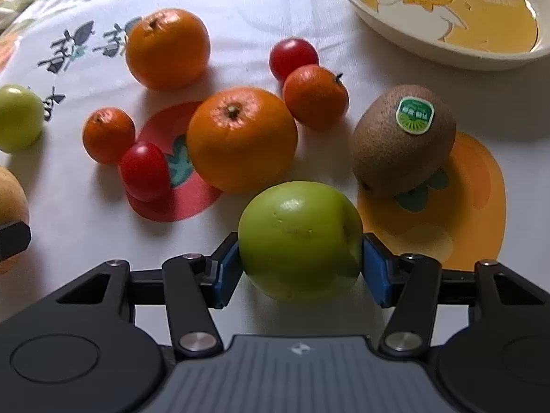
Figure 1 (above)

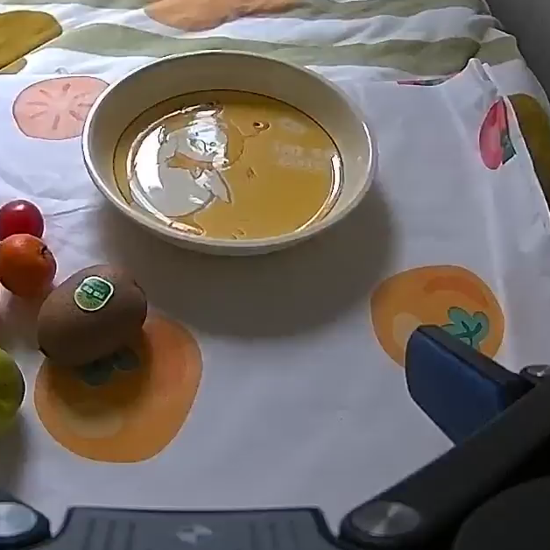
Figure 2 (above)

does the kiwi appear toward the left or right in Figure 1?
right

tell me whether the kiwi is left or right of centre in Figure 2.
left

